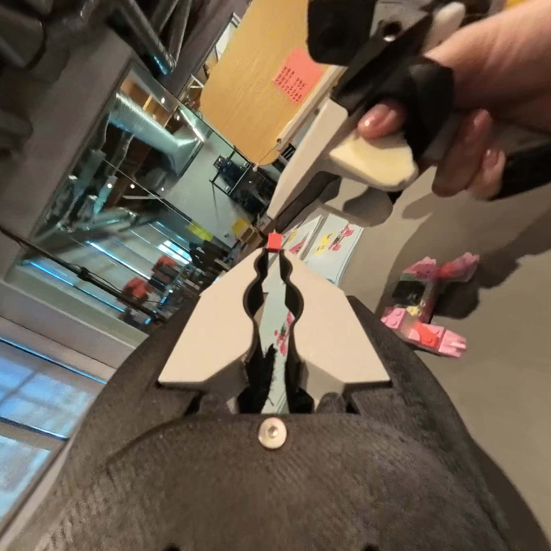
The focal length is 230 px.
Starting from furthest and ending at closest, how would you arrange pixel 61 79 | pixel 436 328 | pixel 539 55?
1. pixel 61 79
2. pixel 436 328
3. pixel 539 55

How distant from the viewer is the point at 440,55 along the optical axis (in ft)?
0.354

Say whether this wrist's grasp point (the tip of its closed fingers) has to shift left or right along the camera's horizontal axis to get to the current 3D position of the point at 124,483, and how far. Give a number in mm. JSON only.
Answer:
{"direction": "left", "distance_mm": 28}

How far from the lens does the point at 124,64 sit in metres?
2.219

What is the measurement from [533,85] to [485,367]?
14.5 cm

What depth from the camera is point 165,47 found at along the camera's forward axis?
9.365 feet

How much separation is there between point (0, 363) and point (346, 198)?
3872mm

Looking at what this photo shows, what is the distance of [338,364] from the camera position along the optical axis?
6.9cm

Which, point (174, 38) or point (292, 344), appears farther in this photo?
point (174, 38)

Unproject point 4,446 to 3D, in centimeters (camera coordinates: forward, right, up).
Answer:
(201.2, -235.6, -148.5)

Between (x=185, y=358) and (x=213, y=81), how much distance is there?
2.201ft

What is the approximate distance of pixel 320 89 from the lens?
1.572 ft

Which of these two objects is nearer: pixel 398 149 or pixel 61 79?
pixel 398 149

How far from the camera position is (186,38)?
317.5 cm

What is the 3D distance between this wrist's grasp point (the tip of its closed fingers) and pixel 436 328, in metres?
0.120

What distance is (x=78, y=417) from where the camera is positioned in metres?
2.510

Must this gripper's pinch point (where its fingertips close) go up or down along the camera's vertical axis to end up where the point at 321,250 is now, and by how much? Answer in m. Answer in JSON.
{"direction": "up", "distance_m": 0.027}

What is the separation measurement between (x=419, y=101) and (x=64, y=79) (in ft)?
11.227

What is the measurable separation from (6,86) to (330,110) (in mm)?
3637

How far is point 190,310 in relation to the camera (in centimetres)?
8.8

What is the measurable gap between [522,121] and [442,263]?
0.338 feet

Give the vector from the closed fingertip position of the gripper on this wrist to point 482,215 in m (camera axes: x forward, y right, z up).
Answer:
(0.042, 0.174, 0.035)

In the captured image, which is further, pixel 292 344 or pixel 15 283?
pixel 15 283

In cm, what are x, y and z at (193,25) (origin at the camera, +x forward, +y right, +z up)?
(314.3, -111.4, 339.3)

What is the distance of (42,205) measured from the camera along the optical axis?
251.5 cm

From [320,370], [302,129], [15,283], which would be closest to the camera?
[320,370]

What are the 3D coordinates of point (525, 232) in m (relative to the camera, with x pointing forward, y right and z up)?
(0.159, 0.173, 0.030)
